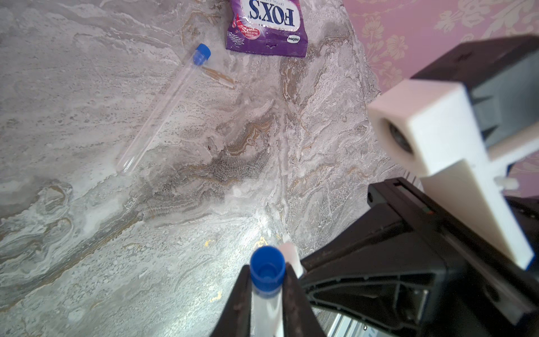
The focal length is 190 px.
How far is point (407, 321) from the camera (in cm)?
10.8
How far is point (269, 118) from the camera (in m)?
0.277
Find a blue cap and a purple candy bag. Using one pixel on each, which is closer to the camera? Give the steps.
Blue cap: pixel (266, 259), depth ~ 8.7 cm
Purple candy bag: pixel (266, 31), depth ~ 25.4 cm
Depths: 8.7 < 25.4
Answer: blue cap
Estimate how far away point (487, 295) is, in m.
0.084
